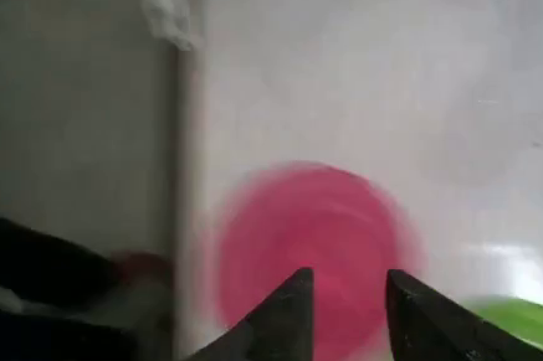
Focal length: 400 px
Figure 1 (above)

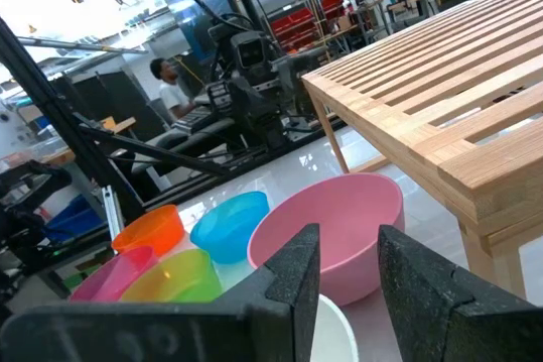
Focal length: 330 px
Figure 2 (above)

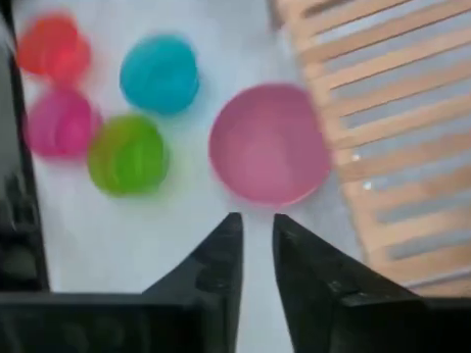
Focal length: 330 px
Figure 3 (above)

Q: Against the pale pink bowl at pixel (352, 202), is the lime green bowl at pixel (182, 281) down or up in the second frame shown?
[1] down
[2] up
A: [1] down
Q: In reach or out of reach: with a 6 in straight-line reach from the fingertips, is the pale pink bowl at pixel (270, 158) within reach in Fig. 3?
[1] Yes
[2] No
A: [2] No
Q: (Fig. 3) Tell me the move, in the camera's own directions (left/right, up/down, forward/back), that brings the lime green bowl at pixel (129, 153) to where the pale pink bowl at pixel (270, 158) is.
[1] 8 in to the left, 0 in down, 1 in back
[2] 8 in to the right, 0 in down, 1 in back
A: [2] 8 in to the right, 0 in down, 1 in back
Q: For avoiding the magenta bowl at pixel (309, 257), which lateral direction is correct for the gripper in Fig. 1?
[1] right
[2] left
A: [1] right
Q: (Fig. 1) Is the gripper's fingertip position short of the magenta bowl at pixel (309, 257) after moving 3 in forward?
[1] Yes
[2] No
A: [1] Yes
